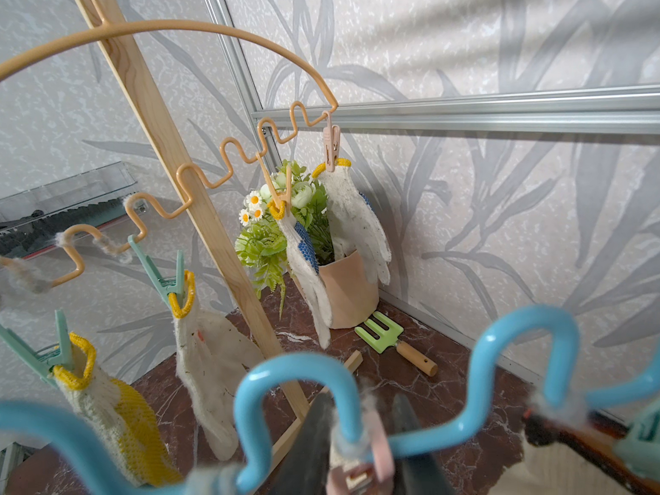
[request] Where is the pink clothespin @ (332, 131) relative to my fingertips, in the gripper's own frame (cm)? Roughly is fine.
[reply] 4cm to the left, 4cm up and 35cm forward
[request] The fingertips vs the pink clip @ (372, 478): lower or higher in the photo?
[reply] Higher
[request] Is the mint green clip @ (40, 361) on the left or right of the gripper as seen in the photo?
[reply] Left
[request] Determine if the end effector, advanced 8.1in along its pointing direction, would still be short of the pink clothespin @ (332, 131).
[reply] Yes
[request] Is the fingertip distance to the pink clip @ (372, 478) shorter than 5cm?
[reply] Yes
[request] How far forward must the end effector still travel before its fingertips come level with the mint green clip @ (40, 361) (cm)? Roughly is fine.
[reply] 9cm
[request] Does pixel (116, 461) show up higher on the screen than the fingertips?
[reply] No
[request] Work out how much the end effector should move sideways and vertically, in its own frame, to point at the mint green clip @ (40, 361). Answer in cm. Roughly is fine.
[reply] 24cm to the left and 8cm down
